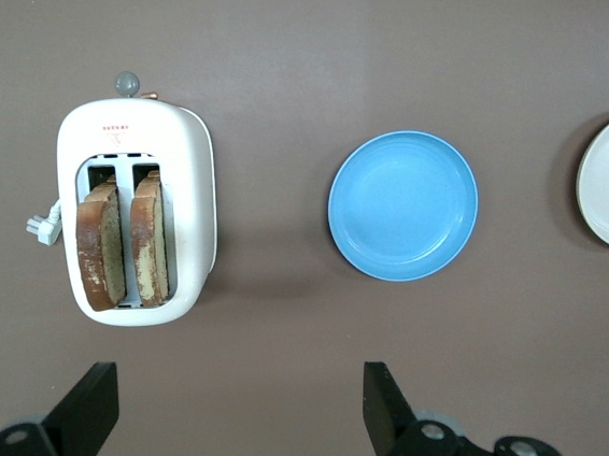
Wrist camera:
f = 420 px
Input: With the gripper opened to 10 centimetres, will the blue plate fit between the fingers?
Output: No
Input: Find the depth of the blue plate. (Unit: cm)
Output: ~55.7 centimetres
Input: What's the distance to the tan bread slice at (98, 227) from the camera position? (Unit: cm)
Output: ~33.6 centimetres
